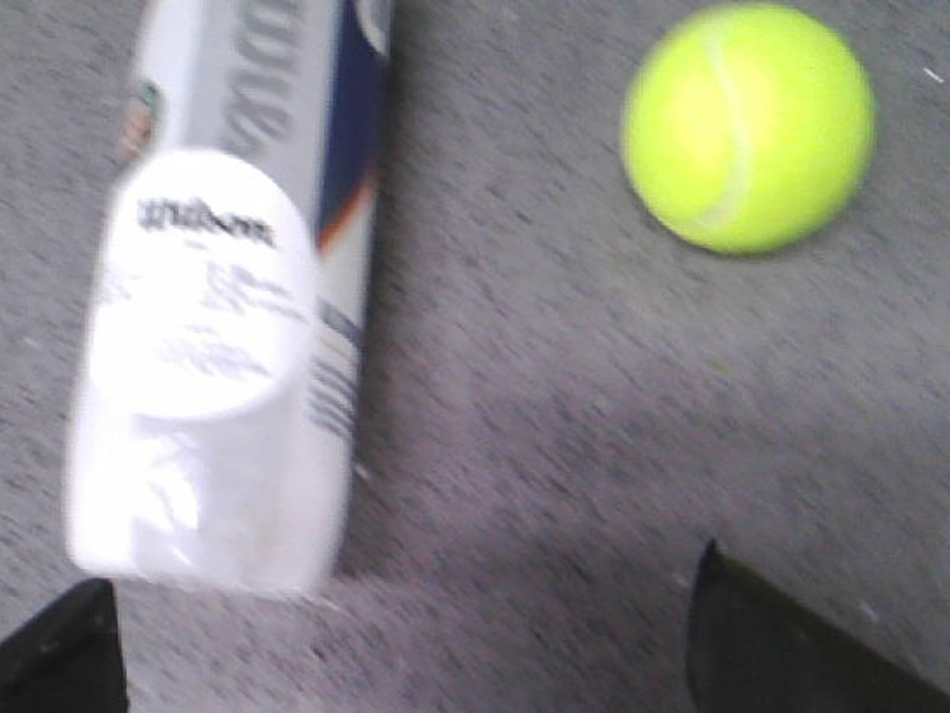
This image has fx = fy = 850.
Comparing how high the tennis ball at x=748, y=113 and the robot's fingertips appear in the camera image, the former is higher.
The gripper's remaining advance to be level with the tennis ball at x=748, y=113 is 139 mm.
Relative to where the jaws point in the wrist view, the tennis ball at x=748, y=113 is 62 mm up.
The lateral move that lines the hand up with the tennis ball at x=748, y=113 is 93 mm right.
